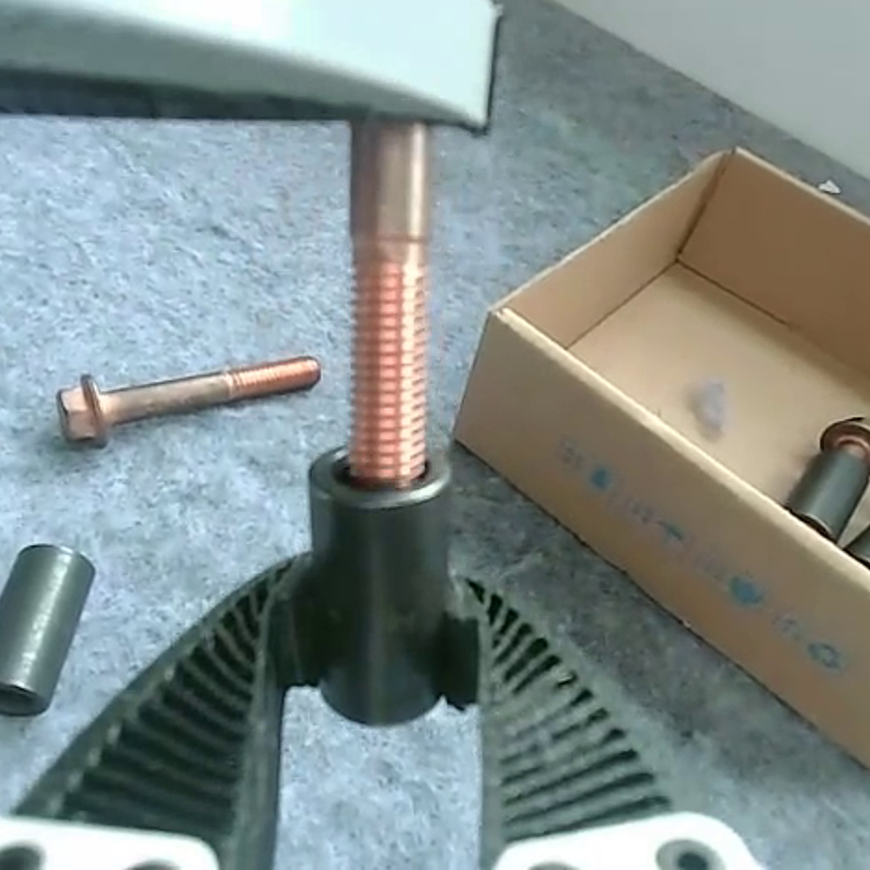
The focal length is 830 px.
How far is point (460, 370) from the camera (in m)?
0.279
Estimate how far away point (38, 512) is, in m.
0.216
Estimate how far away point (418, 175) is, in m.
0.096
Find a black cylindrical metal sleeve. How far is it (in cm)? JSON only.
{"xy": [28, 637], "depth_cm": 18.0}
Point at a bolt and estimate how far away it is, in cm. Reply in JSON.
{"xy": [89, 410], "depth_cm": 22.2}
